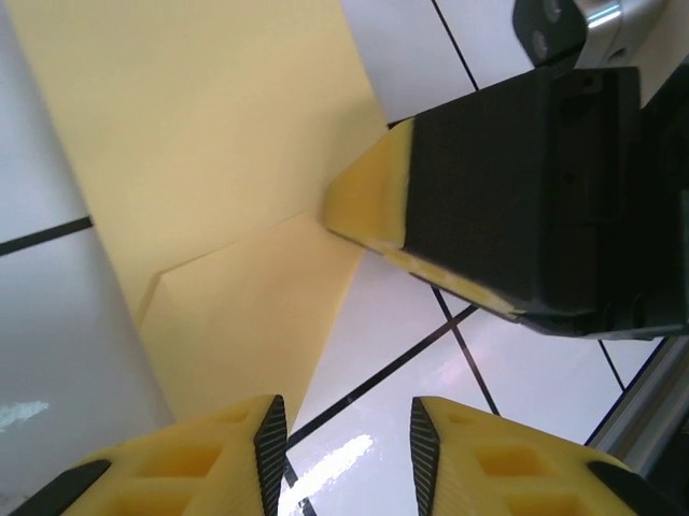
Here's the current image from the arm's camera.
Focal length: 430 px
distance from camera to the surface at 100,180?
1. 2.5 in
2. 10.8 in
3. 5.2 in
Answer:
3.
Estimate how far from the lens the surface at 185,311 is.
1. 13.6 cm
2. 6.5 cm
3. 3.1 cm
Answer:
1.
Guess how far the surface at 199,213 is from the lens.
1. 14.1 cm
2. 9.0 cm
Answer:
1.
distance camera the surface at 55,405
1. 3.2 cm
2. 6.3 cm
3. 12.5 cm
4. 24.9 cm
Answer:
3.
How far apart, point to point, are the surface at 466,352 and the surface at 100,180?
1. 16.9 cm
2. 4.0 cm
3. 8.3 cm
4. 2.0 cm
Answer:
1.
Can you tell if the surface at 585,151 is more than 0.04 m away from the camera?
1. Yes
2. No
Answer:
1.
